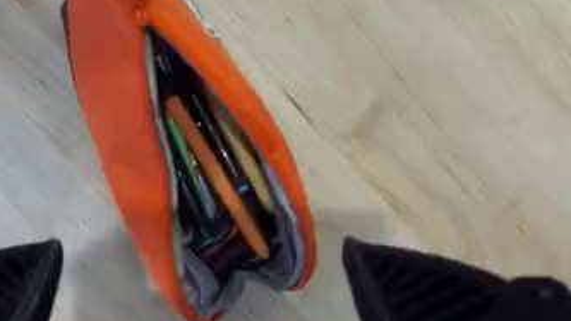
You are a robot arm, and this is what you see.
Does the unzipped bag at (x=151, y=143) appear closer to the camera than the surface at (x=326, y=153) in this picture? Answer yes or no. yes
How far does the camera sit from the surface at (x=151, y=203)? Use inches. The depth is 12.9 in.
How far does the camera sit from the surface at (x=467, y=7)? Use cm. The surface at (x=467, y=7) sits about 45.4 cm away.
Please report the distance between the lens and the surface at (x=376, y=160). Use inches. It's 17.1 in away.
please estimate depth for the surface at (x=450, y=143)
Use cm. Roughly 44.5 cm from the viewpoint.
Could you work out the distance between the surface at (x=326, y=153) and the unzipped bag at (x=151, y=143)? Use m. About 0.142 m apart.
